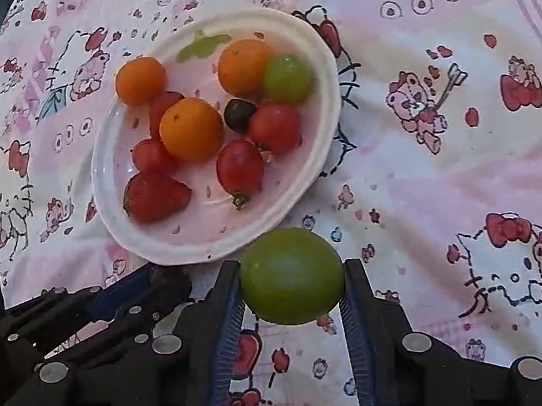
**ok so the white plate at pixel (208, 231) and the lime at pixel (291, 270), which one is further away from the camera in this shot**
The white plate

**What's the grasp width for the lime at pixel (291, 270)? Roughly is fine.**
30 mm

